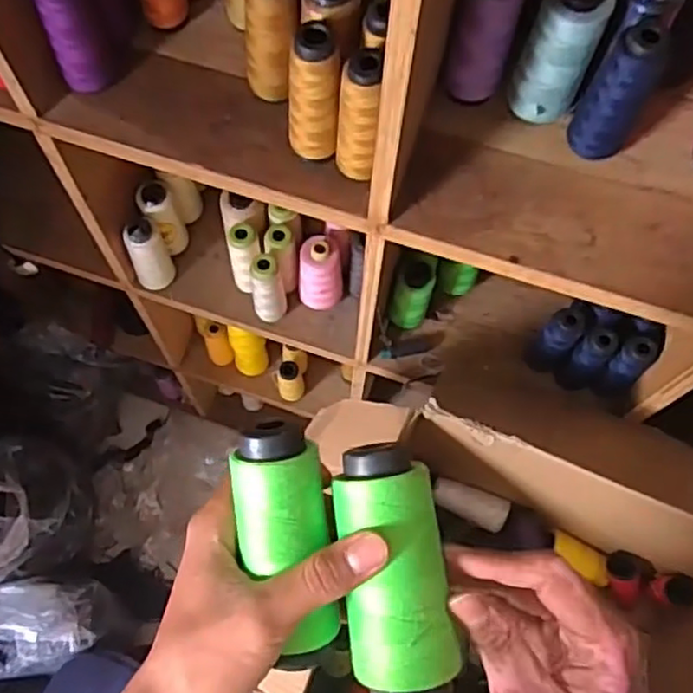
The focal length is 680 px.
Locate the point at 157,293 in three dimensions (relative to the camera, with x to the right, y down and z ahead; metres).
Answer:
(-0.262, -0.070, 0.942)

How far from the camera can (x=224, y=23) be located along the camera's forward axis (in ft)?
2.286

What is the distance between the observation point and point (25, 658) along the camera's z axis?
1.147 metres

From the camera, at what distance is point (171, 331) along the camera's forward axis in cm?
113.5

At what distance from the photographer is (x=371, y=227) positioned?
2.053ft

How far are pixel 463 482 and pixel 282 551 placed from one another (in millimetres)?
661

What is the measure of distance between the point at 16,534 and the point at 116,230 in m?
0.487

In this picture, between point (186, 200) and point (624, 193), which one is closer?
point (624, 193)

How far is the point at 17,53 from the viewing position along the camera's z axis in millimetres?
593

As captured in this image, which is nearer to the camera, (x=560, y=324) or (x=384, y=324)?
(x=560, y=324)

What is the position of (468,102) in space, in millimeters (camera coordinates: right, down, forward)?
(107, -215, 663)

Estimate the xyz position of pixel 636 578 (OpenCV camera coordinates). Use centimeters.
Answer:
(40.0, 32.4, 94.6)

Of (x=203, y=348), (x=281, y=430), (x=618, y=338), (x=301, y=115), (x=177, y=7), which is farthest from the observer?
(x=203, y=348)

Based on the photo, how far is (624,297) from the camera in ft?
1.984

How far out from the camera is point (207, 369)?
1246 millimetres

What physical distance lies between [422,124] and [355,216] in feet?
0.350

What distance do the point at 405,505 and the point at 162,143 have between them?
469mm

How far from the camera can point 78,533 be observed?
50.25 inches

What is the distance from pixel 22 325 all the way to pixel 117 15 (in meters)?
0.722

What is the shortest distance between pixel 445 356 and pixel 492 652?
633 mm

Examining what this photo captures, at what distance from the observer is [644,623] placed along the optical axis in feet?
3.134

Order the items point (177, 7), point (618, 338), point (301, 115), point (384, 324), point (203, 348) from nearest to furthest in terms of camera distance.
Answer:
1. point (301, 115)
2. point (177, 7)
3. point (618, 338)
4. point (384, 324)
5. point (203, 348)

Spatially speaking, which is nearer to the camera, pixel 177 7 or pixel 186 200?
pixel 177 7
